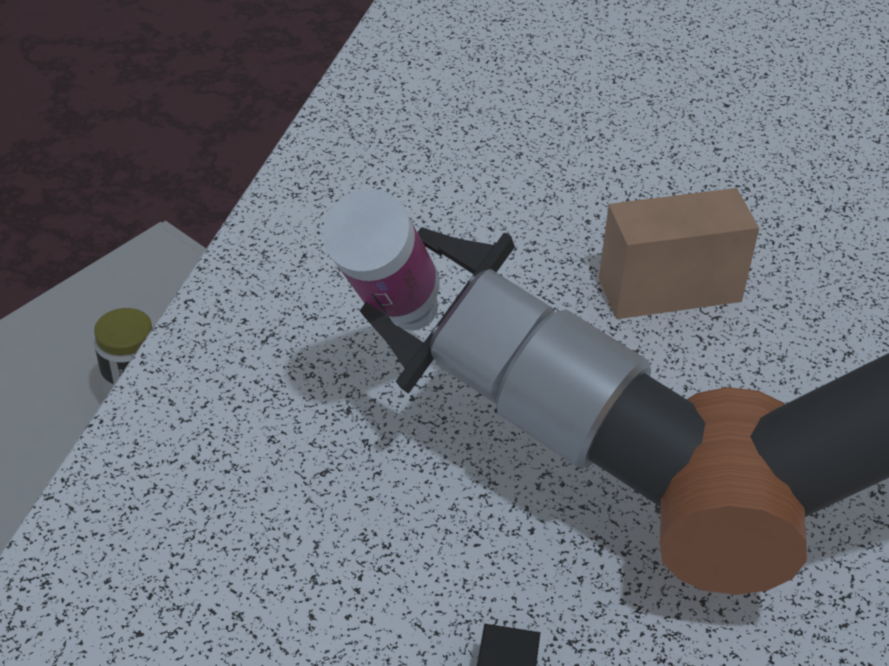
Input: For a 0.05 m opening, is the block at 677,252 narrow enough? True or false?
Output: False.
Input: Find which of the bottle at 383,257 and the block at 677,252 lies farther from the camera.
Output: block
